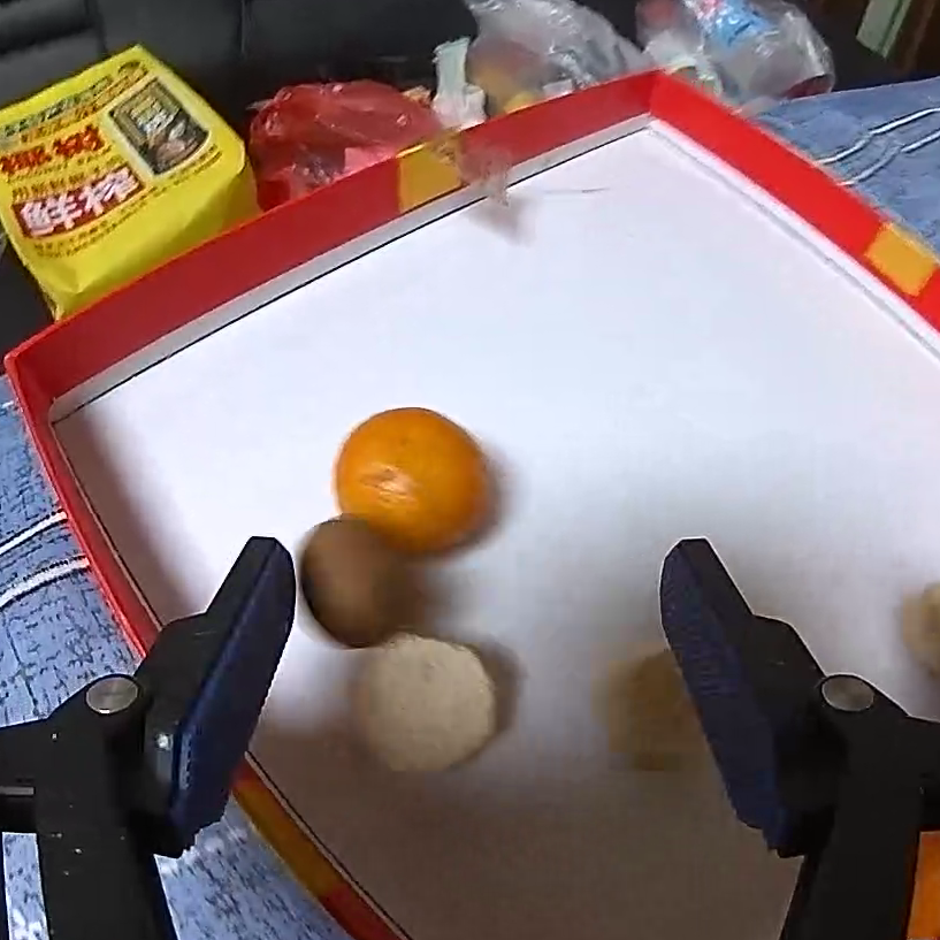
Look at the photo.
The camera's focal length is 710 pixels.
Given the pale round fruit @ [425, 702] and the red tray @ [900, 259], the farther one from the lens is the red tray.
From where the picture was taken, the brown round fruit @ [353, 581] is about 5.0 in away.
A grasp on the brown round fruit @ [353, 581] requires a jaw opening of about 1.0 in.
The 3D distance between the red tray @ [900, 259] and the orange @ [413, 495] comes to 8.1 in.
